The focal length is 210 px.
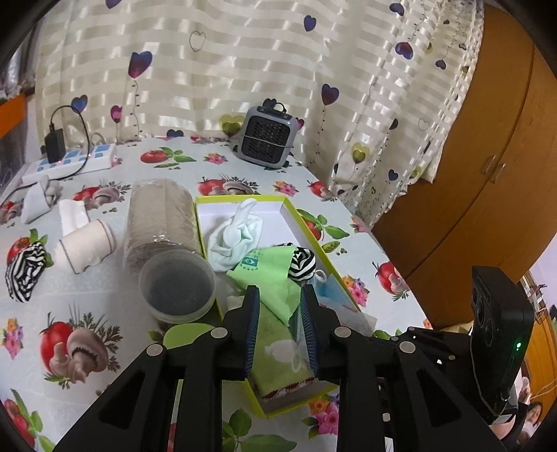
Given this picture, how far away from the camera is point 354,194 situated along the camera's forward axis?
0.99 m

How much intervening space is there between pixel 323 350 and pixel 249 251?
0.621 feet

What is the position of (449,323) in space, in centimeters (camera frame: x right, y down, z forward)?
(85.0, 43.2, 74.0)

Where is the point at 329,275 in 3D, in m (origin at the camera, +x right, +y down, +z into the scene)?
(0.067, 0.051, 0.272)

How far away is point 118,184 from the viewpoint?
0.30 m

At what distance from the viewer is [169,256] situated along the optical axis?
175mm

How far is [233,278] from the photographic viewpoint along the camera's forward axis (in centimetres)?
20.8

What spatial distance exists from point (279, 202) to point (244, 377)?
0.31m

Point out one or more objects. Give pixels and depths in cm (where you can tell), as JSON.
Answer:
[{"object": "wooden cabinet", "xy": [487, 174]}, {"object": "small grey heater", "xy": [268, 137], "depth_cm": 43.1}, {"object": "striped sock", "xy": [24, 271]}, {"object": "light green cloth", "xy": [275, 275], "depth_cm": 24.3}, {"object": "clear plastic jar", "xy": [164, 229]}, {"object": "white roll", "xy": [87, 247]}]

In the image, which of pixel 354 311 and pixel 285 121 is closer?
pixel 354 311

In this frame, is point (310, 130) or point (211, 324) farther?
point (310, 130)

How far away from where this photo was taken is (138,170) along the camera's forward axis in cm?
34.2

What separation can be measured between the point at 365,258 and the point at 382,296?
0.255 feet

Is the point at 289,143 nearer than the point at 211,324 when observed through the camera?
No

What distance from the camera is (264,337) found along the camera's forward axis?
7.00 inches

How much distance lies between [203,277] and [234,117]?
480mm

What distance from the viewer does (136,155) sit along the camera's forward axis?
14.78 inches

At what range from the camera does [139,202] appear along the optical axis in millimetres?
207
